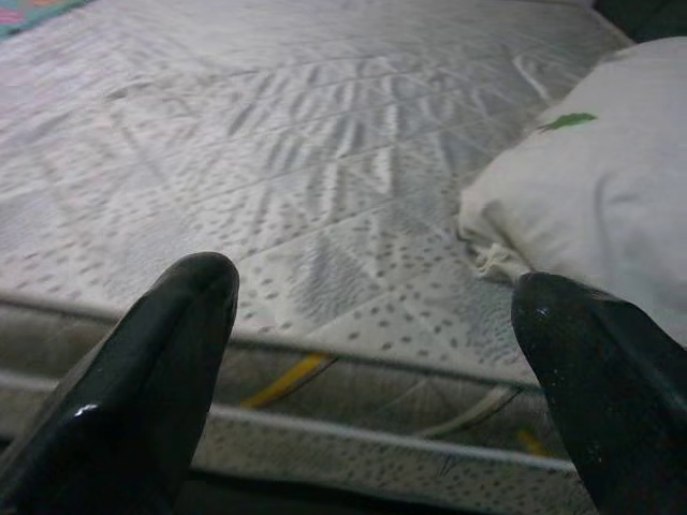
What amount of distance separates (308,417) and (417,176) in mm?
311

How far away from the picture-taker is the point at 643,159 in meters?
0.333

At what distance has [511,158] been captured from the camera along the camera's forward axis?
0.403 m

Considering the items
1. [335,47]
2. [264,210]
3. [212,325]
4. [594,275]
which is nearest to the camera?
[212,325]

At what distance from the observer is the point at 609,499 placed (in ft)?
0.229

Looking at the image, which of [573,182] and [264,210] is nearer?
[573,182]

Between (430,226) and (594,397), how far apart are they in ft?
1.295

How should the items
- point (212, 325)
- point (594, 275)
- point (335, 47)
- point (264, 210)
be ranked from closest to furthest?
1. point (212, 325)
2. point (594, 275)
3. point (264, 210)
4. point (335, 47)

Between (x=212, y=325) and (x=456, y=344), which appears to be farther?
(x=456, y=344)

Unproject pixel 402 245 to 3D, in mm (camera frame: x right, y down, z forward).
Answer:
(52, -12, 433)

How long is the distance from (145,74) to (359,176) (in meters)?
0.420

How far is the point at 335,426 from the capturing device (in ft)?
1.166

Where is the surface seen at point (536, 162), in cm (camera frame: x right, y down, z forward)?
(16.2, -8.2, 37.9)

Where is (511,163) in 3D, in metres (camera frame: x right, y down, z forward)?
(0.147, -0.085, 0.397)

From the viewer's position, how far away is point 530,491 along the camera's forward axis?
39.0 cm

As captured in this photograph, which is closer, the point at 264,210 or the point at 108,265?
the point at 108,265

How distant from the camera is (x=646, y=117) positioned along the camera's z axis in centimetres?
36.4

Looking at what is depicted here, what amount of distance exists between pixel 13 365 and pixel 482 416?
379 millimetres

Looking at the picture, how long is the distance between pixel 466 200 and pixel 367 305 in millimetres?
142

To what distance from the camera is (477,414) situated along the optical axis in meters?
0.337

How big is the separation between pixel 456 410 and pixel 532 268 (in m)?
0.138

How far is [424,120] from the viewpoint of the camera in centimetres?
65.0

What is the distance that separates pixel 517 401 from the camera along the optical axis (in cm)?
33.5
